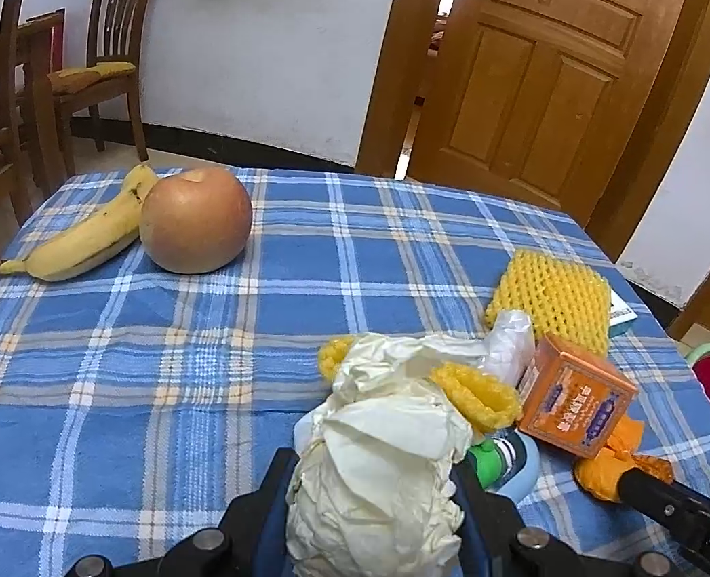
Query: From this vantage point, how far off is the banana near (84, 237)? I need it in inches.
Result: 8.9 inches
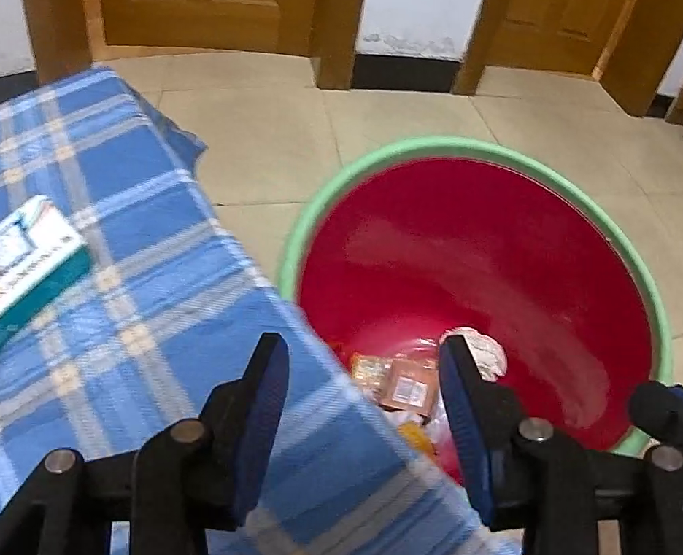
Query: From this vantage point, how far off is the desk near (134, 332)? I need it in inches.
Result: 7.1 inches
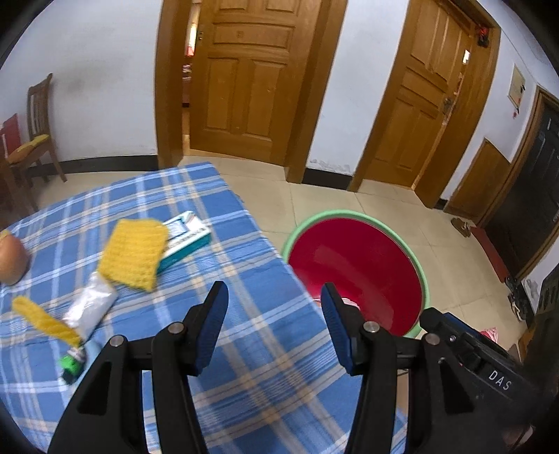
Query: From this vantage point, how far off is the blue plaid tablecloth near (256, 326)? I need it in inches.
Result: 7.6 inches
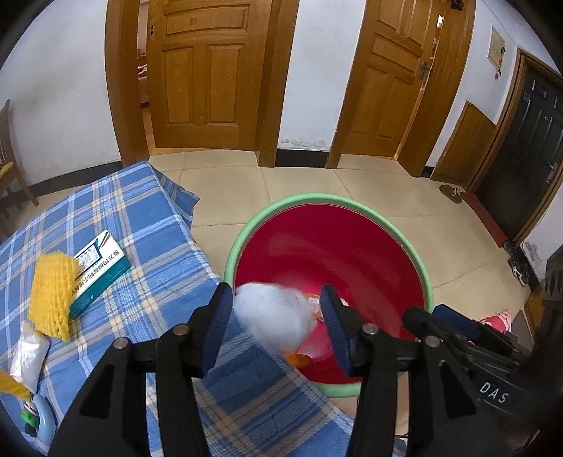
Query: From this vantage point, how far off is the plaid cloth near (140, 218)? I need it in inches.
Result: 8.4 inches
